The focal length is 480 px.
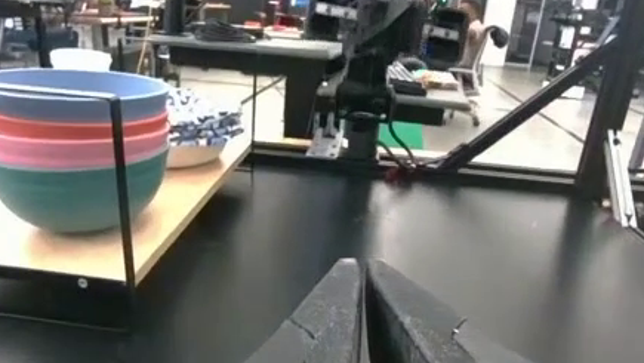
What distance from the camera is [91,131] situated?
34.8cm

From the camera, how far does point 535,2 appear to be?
402.3 centimetres

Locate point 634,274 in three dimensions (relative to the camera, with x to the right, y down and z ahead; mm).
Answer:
(334, 100, 507)

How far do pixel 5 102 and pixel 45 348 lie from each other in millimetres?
178

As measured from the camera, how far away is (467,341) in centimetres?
6.7

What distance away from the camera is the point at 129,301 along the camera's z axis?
355 millimetres

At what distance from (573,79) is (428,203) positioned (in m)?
0.293

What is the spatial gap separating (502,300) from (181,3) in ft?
3.422

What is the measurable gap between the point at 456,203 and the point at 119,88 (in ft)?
1.471

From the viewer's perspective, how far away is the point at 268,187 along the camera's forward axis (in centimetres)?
66.8

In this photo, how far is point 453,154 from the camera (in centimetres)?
76.2

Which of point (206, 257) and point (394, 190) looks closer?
point (206, 257)

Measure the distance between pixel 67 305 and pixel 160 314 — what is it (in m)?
0.077

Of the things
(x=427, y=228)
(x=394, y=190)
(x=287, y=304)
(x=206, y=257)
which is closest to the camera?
(x=287, y=304)

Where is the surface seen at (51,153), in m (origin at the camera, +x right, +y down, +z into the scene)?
(-0.197, -0.020, 0.347)

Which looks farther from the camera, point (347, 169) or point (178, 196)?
point (347, 169)

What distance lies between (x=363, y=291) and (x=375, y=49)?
0.570 meters

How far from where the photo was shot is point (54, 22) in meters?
3.848

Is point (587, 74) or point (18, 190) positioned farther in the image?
point (587, 74)

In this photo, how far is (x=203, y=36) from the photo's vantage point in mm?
1198

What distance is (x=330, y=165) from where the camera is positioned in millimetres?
760

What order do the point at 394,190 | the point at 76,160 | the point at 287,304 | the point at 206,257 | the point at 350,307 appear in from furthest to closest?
the point at 394,190 → the point at 206,257 → the point at 287,304 → the point at 76,160 → the point at 350,307

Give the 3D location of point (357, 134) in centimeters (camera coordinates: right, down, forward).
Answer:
(5.6, -7.3, 75.2)
